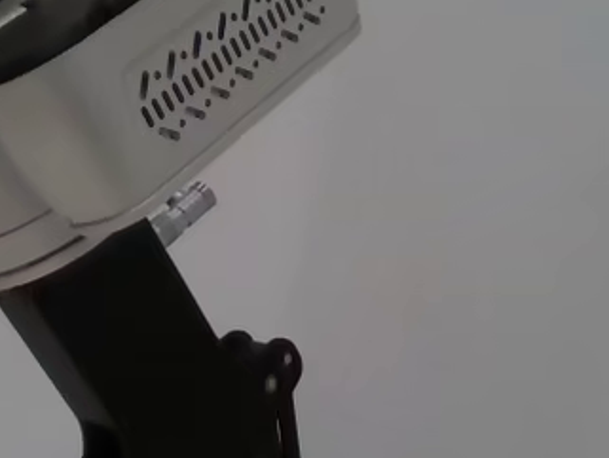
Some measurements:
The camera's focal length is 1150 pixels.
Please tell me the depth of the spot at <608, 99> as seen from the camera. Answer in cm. Roughly 46.8 centimetres.
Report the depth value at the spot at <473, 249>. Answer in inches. Roughly 20.0 inches.
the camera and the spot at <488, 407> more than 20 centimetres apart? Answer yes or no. Yes.
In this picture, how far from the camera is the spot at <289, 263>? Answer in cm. Roughly 58.2 centimetres.
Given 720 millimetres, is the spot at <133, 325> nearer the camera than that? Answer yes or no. Yes.
